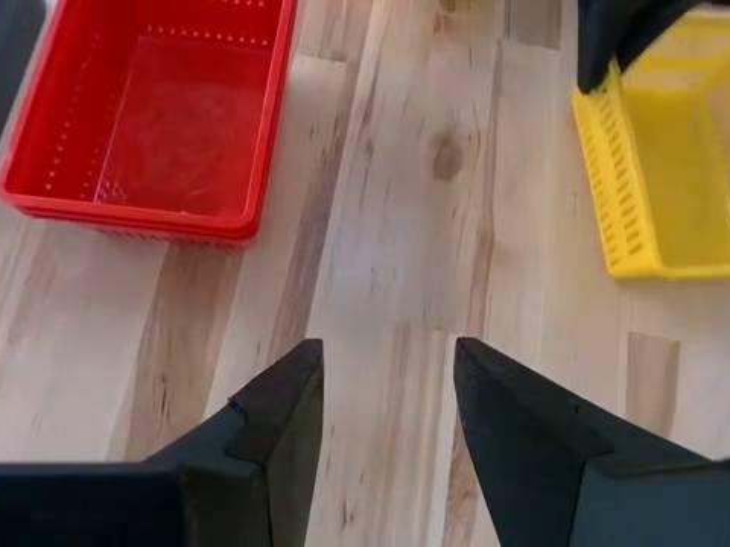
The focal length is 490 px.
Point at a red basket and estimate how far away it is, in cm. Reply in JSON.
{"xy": [139, 154], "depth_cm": 29.0}
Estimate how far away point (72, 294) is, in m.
0.27
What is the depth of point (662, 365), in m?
0.28
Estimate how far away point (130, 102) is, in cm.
29.6
